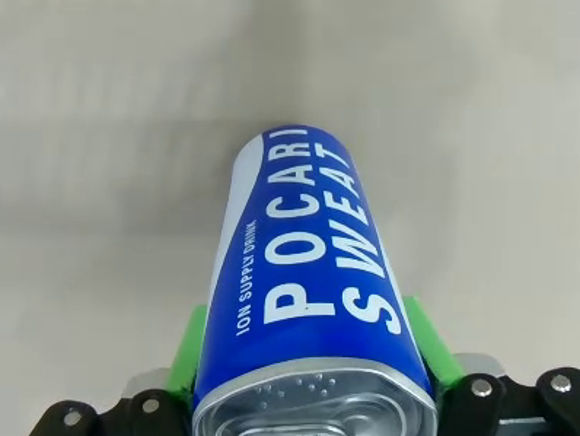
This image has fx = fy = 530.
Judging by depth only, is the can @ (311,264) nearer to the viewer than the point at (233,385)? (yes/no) No
